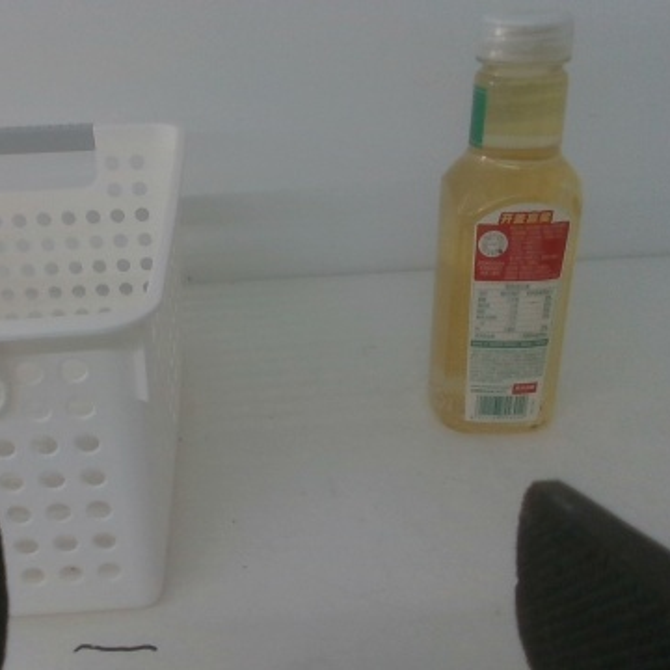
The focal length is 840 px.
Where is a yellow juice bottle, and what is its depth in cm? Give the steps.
Location: (509, 222)
Endpoints: (439, 216), (578, 226)
Size in pixels = sqrt((578 - 439)**2 + (226 - 216)**2) = 139 px
Real size ~ 6.2 cm
Distance = focal length * real size / size in pixels = 840 * 6.2 / 139 = 37.5 cm
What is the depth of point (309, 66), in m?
0.568
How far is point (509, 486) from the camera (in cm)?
40.6
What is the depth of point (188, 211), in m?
0.617
